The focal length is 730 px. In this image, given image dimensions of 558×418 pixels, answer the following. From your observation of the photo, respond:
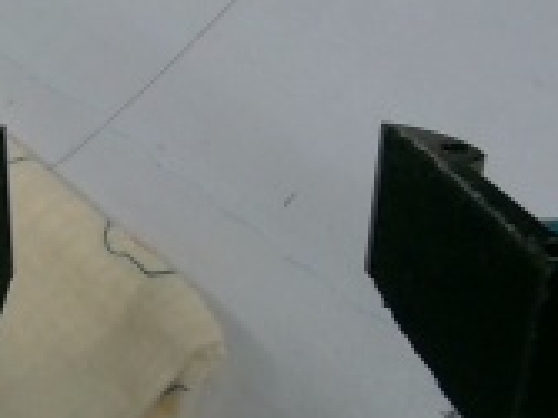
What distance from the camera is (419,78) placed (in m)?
0.21

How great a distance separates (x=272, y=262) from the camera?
0.18 metres

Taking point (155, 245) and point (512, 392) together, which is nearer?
point (512, 392)

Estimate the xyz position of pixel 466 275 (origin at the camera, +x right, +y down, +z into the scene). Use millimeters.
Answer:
(20, 7, 89)

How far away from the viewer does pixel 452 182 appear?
0.299ft

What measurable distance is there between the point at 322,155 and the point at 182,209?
0.130ft

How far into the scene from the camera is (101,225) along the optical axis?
6.55 inches

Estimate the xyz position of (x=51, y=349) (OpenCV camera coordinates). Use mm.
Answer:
(-47, 30, 148)

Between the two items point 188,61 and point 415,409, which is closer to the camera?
point 415,409

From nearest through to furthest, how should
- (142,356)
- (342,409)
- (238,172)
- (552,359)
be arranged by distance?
(552,359)
(142,356)
(342,409)
(238,172)

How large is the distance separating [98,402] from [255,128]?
0.300 ft

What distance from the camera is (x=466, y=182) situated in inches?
3.54

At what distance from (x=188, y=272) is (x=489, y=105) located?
3.61 inches

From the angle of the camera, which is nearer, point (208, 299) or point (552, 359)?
point (552, 359)

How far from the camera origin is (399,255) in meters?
0.10

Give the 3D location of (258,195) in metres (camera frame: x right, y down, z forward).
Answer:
(-0.006, -0.004, 0.192)

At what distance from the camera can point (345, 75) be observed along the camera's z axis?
211 millimetres

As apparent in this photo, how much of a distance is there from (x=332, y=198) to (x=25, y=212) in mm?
77

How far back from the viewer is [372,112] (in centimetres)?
20.6

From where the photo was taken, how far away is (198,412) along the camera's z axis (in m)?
0.17

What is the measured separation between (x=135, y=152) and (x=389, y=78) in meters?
0.07

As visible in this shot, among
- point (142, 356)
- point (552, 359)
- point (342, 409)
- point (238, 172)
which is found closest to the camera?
point (552, 359)

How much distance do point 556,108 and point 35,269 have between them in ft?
0.46
